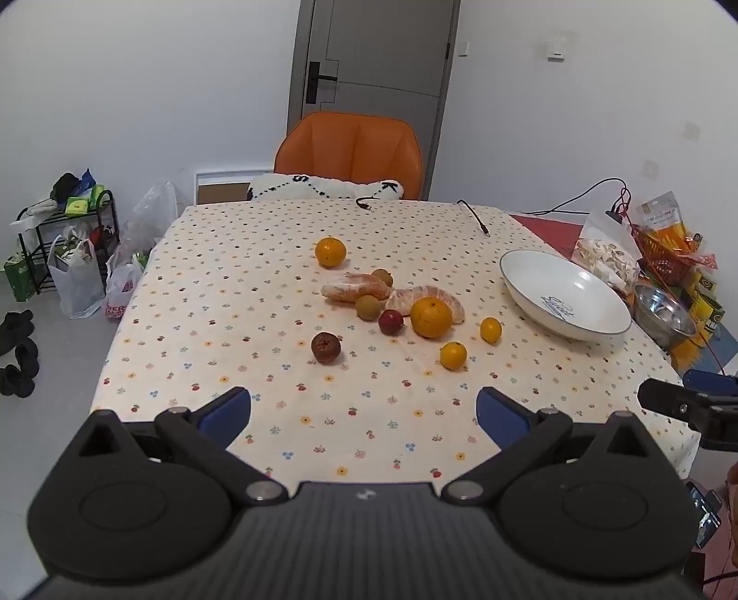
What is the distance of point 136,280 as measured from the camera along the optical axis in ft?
4.194

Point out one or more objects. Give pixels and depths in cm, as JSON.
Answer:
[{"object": "brown fruit", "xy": [326, 348], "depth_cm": 28.8}, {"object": "red fruit", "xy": [391, 321], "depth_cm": 33.2}, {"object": "white plate", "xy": [548, 281], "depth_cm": 46.4}, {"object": "orange chair", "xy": [350, 153], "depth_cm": 104.5}]

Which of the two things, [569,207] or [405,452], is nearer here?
[405,452]

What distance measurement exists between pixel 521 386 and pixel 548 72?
1343 millimetres

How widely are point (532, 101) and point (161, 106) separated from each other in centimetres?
173.8

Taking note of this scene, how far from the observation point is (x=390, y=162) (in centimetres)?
101.9

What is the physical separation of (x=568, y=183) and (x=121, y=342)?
133.8 cm

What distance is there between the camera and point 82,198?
125.5 cm

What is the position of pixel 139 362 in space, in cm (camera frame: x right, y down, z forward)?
(-20.5, 4.9, 25.9)

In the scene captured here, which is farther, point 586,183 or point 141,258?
point 141,258

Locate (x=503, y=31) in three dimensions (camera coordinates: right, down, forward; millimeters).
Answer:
(648, -1301, 1122)

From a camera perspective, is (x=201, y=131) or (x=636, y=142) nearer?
(x=636, y=142)

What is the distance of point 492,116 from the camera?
4.468ft

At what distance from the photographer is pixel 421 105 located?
66.89 inches

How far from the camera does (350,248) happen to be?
1.610 ft

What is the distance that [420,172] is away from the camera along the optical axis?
3.194 ft

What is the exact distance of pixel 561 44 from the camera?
2.807ft

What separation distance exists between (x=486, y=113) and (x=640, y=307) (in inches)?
54.51
